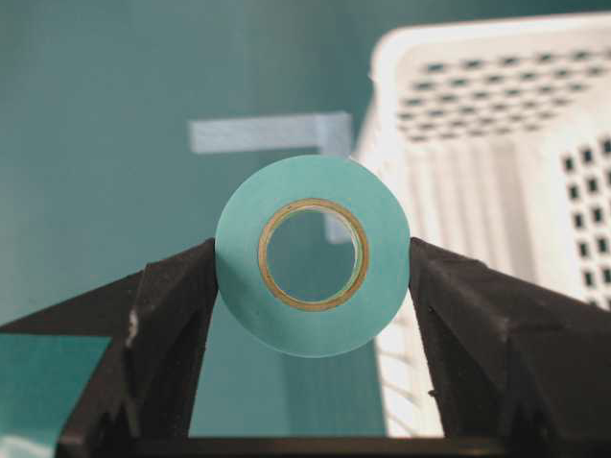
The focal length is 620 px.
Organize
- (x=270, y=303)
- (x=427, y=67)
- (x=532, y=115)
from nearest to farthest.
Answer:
(x=270, y=303) → (x=427, y=67) → (x=532, y=115)

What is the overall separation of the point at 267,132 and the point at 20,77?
0.445 ft

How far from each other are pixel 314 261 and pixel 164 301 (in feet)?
0.75

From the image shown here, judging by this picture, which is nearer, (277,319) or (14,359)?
(14,359)

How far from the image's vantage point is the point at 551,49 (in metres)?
0.25

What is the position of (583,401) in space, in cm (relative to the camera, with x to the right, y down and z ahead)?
(3.5, 2.2, 7.8)

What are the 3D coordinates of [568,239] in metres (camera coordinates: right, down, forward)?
(0.143, 0.006, 0.339)

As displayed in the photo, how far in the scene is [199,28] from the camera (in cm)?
35.1

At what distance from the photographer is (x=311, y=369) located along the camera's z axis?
1.071 ft

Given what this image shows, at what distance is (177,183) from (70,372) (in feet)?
0.86

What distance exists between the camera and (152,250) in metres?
0.33

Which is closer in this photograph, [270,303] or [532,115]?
[270,303]

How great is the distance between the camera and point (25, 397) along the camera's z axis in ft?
0.25

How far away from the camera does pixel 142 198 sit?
0.33 metres

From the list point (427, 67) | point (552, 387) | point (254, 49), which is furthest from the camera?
point (254, 49)

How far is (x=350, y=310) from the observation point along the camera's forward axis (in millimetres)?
157

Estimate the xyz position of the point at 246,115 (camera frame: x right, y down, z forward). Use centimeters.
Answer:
(-3.2, -6.3, 34.6)

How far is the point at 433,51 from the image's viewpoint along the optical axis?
0.24 m

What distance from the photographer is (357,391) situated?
327 mm

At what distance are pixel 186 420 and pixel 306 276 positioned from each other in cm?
20.6

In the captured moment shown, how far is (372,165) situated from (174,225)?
0.367 feet

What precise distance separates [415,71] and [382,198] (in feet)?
0.37

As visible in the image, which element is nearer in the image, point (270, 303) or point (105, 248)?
point (270, 303)
